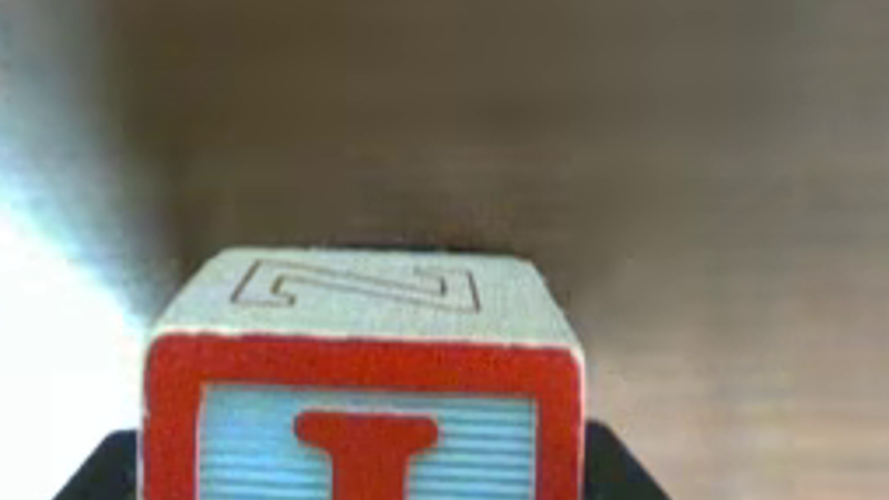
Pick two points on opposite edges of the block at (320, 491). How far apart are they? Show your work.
Actual span: about 2.9 cm
Edge pixels: (141, 489), (578, 496)
Span in pixels = sqrt((578 - 141)^2 + (496 - 489)^2) = 437 px
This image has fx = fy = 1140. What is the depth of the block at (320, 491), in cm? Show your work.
Depth = focal length * actual span / span in pixels = 1140 * 2.9 / 437 = 7.6 cm
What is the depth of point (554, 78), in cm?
10.4
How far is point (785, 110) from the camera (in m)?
0.105
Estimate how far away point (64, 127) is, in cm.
10.3
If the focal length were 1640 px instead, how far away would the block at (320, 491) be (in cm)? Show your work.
Depth = focal length * actual span / span in pixels = 1640 * 2.9 / 437 = 10.9 cm
